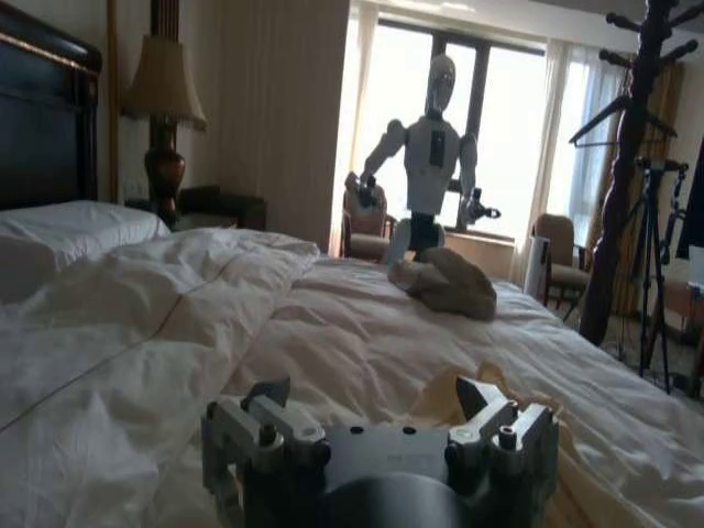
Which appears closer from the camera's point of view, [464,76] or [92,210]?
[92,210]

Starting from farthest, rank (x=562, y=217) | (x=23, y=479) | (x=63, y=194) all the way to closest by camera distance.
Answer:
(x=562, y=217) > (x=63, y=194) > (x=23, y=479)

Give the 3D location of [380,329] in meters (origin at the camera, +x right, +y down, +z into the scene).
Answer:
(0.064, 0.130, 1.003)

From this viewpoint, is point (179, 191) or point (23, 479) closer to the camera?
point (23, 479)

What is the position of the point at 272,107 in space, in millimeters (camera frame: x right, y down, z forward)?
(-811, -1149, 3406)

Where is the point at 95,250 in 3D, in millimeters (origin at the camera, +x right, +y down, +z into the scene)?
(-831, -41, 1125)

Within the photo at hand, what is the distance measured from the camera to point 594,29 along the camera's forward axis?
3.687 meters

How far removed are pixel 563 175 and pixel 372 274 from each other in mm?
4034

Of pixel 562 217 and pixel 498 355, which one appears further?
pixel 562 217

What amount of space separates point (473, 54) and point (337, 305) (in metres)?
4.381

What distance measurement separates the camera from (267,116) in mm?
3406

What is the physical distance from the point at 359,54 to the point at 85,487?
4485 millimetres

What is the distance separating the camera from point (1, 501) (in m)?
0.350

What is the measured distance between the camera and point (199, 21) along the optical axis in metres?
2.875

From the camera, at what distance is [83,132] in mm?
1649

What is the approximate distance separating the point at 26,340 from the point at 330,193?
9.734ft

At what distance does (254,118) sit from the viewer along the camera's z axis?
3.397m

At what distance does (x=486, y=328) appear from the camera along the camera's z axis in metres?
1.106

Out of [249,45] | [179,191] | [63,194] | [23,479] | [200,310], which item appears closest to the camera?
[23,479]

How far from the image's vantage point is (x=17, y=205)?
1380 millimetres

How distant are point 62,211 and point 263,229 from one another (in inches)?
83.45

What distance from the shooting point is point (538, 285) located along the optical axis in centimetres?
351.4

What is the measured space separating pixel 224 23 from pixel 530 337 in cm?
340.7
